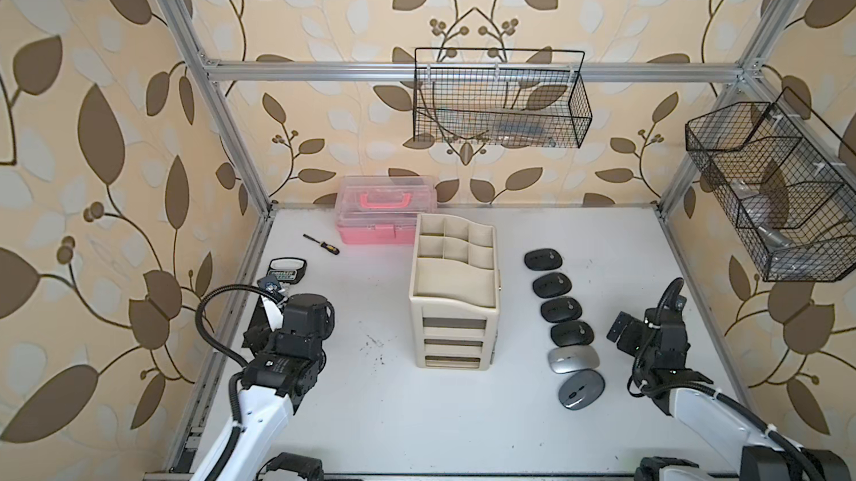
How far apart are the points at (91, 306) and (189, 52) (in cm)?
56.2
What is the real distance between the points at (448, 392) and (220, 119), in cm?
83.5
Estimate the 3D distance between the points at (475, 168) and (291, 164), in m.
0.51
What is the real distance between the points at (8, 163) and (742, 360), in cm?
136.8
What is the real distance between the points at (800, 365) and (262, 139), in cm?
129.0
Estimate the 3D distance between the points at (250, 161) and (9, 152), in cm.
61.5
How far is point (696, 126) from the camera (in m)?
0.87
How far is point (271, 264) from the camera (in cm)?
108.6
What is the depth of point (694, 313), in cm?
100.9
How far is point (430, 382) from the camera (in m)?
0.91
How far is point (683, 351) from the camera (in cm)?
68.3
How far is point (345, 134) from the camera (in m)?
1.09
